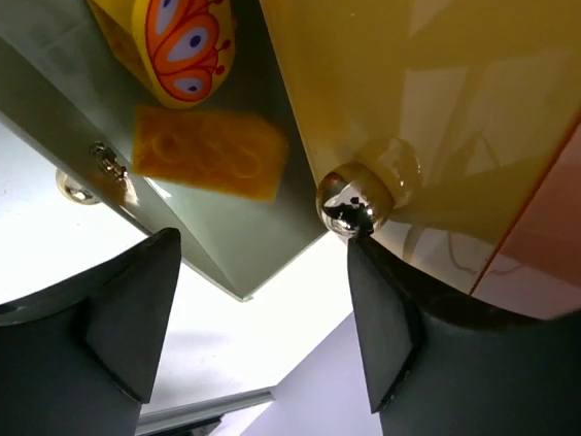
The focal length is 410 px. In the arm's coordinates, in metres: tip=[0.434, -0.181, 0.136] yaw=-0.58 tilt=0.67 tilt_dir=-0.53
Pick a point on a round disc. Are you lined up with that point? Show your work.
Round disc: pixel (176, 29)
Going straight down, the gripper lands at: (209, 181)
Offset right in the picture ≈ 0.005 m, ignoring height (the point only appears left of the landing spot because of the viewpoint)
Offset up in the picture ≈ 0.058 m
Picture right, in the arm's axes = (cos(yaw), sin(yaw)) = (cos(-0.58), sin(-0.58)) = (0.836, -0.548)
Picture up, in the arm's axes = (-sin(yaw), cos(yaw)) = (0.548, 0.836)
Move = offset right * picture right + offset up * picture up = 0.005 * (0.836, -0.548) + 0.058 * (0.548, 0.836) = (0.036, 0.046) m
New position = tip + move = (0.434, -0.181) + (0.036, 0.046) = (0.470, -0.135) m
Length of the move = sqrt(0.036^2 + 0.046^2) = 0.058 m
Lined up (within 0.02 m)? 0.058 >= 0.02, so no
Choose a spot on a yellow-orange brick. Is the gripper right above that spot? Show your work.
Yellow-orange brick: pixel (211, 153)
Going straight down, the gripper lands at: (209, 181)
Offset right in the picture ≈ 0.005 m
Offset up in the picture ≈ 0.009 m
Picture right, in the arm's axes = (cos(yaw), sin(yaw)) = (cos(-0.58), sin(-0.58)) = (0.836, -0.548)
Picture up, in the arm's axes = (-sin(yaw), cos(yaw)) = (0.548, 0.836)
Move = offset right * picture right + offset up * picture up = 0.005 * (0.836, -0.548) + 0.009 * (0.548, 0.836) = (0.009, 0.005) m
New position = tip + move = (0.434, -0.181) + (0.009, 0.005) = (0.443, -0.176) m
Length of the move = sqrt(0.009^2 + 0.005^2) = 0.010 m
Lined up (within 0.02 m)? 0.010 < 0.02, so yes
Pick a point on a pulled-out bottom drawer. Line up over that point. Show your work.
Pulled-out bottom drawer: pixel (248, 236)
Going straight down, the gripper lands at: (209, 181)
Offset right in the picture ≈ 0.020 m
Offset up in the picture ≈ -0.065 m
Picture right, in the arm's axes = (cos(yaw), sin(yaw)) = (cos(-0.58), sin(-0.58)) = (0.836, -0.548)
Picture up, in the arm's axes = (-sin(yaw), cos(yaw)) = (0.548, 0.836)
Move = offset right * picture right + offset up * picture up = 0.020 * (0.836, -0.548) + (-0.065) * (0.548, 0.836) = (-0.019, -0.065) m
New position = tip + move = (0.434, -0.181) + (-0.019, -0.065) = (0.415, -0.246) m
Length of the move = sqrt((-0.019)^2 + (-0.065)^2) = 0.068 m
Already lined up (within 0.02 m)? 0.068 >= 0.02, so no
